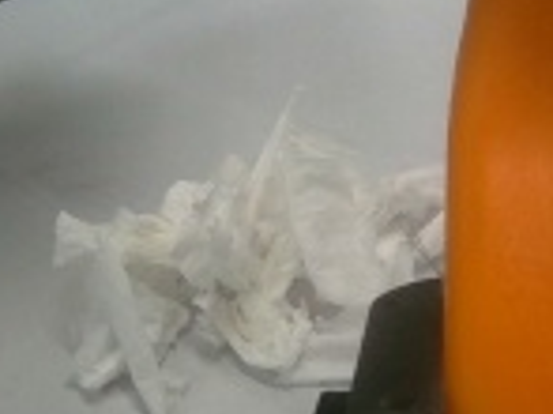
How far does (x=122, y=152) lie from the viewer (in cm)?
41.0

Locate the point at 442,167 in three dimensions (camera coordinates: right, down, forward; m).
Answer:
(0.063, -0.015, 0.309)

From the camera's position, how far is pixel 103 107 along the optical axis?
17.98 inches

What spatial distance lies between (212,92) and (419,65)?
106 mm

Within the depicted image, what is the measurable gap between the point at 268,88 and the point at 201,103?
0.03m

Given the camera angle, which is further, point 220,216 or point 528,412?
point 220,216

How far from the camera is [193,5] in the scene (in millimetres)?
547

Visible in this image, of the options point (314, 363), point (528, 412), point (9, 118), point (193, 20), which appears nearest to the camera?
point (528, 412)

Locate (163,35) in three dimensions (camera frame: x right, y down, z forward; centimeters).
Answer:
(-6.2, -9.8, 51.6)

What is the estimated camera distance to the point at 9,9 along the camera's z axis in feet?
2.04

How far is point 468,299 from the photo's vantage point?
83mm

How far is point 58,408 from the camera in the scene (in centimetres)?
27.5

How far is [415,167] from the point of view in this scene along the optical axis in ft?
1.09

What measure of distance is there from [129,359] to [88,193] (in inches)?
5.20

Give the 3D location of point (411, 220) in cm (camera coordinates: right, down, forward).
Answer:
(4.9, 0.5, 29.7)

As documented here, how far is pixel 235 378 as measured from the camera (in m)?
0.26

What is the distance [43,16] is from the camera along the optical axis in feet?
1.95

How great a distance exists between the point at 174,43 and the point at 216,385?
0.28 meters

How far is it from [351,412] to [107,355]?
21.3 cm

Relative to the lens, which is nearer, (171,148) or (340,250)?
(340,250)

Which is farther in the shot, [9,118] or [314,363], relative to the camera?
[9,118]

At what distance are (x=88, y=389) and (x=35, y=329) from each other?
4.6cm

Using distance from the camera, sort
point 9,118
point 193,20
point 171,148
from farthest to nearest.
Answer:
point 193,20, point 9,118, point 171,148
